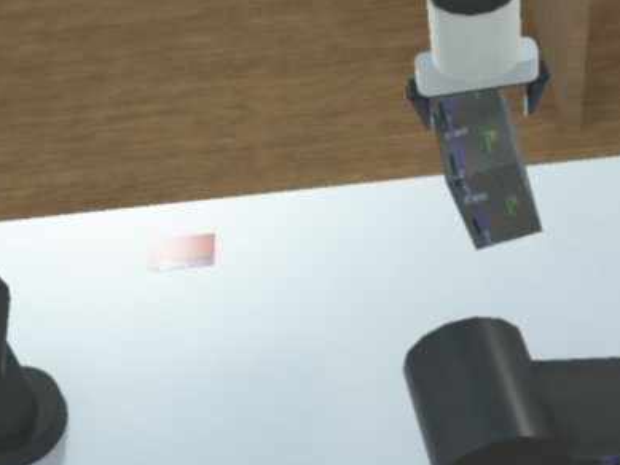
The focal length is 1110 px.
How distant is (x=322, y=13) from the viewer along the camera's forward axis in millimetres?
2773

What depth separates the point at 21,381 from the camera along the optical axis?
1198 millimetres

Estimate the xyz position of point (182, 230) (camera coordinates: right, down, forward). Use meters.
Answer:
(-0.166, -0.003, 1.439)

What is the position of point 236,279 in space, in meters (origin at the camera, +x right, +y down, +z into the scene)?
(-0.091, 0.058, 1.373)

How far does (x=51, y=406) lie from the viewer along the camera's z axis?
48.79 inches

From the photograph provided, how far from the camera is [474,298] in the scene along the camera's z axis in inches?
51.58

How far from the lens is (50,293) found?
4.578 ft

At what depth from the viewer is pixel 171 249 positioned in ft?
4.654

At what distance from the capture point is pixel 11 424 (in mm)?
1210

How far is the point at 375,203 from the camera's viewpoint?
4.688ft

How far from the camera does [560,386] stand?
0.686 meters
